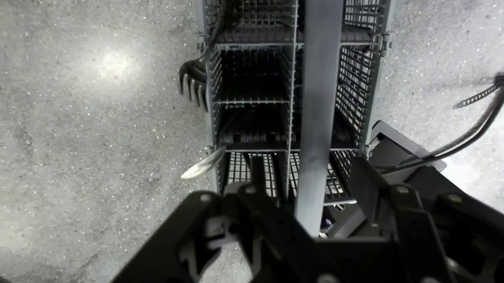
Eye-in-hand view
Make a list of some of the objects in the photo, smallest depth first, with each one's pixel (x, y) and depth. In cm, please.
gray metal bar: [387, 18], 21.2 cm
gray metal bar: [277, 146], 27.9 cm

